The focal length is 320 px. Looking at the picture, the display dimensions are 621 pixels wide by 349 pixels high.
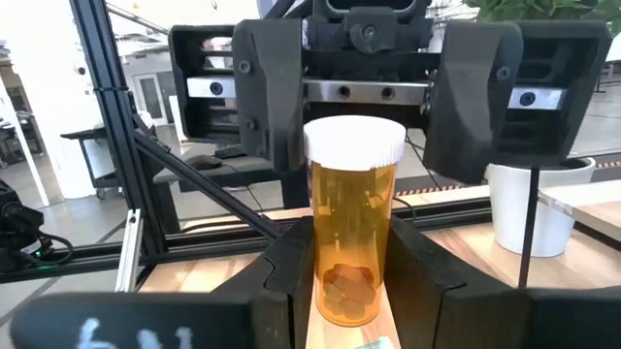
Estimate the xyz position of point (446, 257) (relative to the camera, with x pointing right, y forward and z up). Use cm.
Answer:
(3.1, 7.3, -1.9)

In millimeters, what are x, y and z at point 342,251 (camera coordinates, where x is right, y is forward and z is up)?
(8, 89, -21)

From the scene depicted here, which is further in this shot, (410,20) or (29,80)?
(29,80)

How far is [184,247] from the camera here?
1.871 ft

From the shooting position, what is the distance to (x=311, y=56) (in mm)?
141

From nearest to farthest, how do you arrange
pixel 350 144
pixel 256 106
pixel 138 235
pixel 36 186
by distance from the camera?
pixel 350 144
pixel 256 106
pixel 138 235
pixel 36 186

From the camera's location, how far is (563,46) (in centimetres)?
12.9

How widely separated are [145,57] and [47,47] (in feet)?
3.731

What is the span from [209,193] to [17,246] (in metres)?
0.349

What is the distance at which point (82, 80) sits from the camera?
11.327ft

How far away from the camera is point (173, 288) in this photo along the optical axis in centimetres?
48.5

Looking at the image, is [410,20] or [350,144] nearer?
[350,144]

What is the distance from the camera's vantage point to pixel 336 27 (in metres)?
0.140

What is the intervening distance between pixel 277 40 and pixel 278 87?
2.3 centimetres

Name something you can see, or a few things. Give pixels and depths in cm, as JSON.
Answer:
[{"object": "orange medicine bottle", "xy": [355, 223], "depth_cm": 8.5}]

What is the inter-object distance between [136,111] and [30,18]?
4.119 metres

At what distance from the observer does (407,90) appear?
5.39 inches

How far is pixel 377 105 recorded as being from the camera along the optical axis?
5.76 inches
